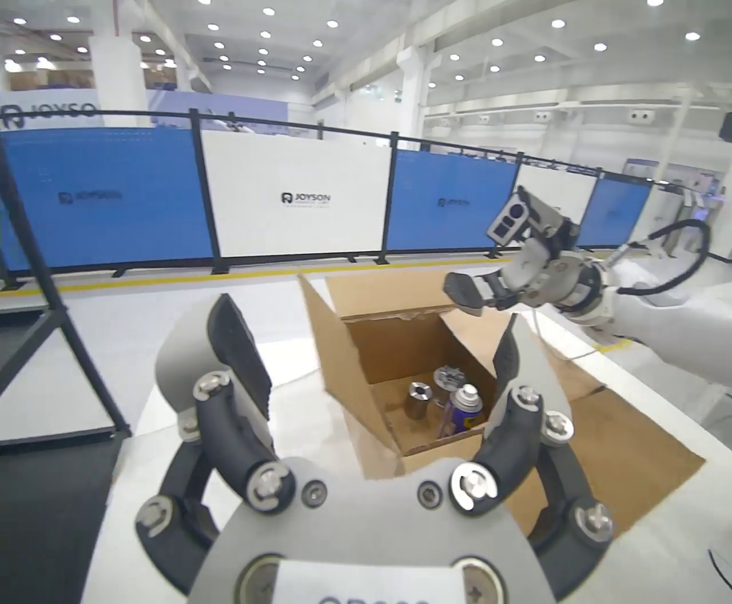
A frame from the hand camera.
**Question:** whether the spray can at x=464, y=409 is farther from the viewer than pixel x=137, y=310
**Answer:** No.

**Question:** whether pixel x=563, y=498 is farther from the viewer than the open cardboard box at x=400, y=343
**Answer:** No.

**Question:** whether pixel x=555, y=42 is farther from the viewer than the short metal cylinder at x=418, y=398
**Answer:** Yes.

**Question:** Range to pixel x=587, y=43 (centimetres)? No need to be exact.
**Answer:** Around 419 cm.

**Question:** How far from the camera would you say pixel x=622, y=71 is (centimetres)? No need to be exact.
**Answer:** I'd estimate 413 cm.

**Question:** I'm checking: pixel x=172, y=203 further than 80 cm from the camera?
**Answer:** Yes.

